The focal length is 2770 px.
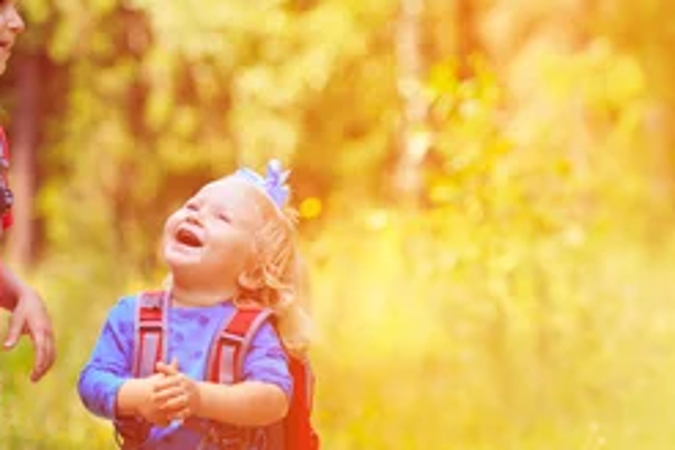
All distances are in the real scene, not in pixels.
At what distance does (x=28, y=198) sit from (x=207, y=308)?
2701 cm

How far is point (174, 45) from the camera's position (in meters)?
31.4

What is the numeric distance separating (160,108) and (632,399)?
19664 mm

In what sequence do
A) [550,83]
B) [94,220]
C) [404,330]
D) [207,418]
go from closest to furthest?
[207,418] < [404,330] < [550,83] < [94,220]

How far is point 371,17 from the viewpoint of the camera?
103 feet

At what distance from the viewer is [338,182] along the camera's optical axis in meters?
32.5

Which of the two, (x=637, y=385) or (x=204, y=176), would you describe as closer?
(x=637, y=385)

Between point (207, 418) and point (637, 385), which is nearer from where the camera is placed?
point (207, 418)

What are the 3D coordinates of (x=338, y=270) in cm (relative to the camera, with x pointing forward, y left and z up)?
(1802, -1, -29)

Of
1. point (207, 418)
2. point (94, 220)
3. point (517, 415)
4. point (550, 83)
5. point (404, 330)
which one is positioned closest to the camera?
point (207, 418)

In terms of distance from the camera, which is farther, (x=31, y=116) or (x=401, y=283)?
(x=31, y=116)

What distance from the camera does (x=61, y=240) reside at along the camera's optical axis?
3229cm

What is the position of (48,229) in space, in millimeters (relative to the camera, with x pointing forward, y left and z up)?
(34818, 3603, -54)

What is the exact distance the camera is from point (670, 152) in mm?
21870

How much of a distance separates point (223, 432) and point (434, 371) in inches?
336

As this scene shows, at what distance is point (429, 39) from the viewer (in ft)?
101

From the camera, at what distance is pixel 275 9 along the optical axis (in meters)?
30.7

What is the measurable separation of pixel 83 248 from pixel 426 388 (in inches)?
614

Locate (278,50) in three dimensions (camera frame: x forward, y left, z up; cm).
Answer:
(3135, 66, 196)

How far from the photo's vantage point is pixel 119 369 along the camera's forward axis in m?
6.08

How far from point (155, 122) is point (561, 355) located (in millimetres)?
19661

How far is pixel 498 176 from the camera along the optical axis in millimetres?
15653

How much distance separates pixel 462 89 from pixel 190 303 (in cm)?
862
